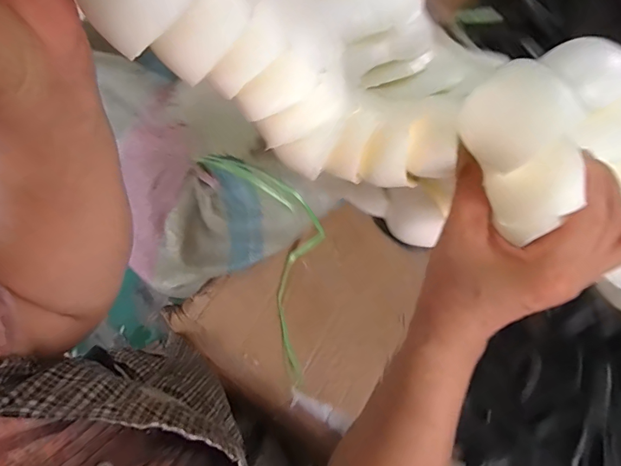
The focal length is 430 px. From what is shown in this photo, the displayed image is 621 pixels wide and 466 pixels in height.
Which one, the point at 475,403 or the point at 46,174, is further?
the point at 475,403

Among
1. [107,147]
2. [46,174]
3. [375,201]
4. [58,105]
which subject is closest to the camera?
[58,105]

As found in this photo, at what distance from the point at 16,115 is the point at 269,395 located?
64.6cm

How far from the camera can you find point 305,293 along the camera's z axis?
745 millimetres

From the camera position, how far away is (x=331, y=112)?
21.1 cm

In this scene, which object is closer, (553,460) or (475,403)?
(553,460)

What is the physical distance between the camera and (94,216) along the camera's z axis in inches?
9.33

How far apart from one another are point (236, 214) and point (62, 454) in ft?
1.500

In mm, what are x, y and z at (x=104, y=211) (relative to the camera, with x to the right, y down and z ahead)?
(-117, -12, 242)

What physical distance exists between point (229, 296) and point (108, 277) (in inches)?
17.65

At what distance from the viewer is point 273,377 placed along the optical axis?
716mm

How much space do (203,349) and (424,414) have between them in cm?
53.1

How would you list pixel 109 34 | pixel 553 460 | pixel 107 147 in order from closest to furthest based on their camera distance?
pixel 109 34, pixel 107 147, pixel 553 460

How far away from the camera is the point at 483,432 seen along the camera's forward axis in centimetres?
66.6

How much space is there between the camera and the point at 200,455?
0.312 metres

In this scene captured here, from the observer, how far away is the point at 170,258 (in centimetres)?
68.6

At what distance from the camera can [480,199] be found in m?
0.246

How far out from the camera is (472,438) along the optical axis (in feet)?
2.203

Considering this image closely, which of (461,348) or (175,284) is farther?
(175,284)

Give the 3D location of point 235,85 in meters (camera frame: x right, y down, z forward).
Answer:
(-0.032, -0.062, 0.179)

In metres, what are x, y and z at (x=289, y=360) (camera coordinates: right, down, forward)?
(-0.035, 0.216, 0.720)

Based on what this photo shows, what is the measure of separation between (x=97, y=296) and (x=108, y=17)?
22.2 cm

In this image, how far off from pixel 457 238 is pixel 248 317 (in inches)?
21.49
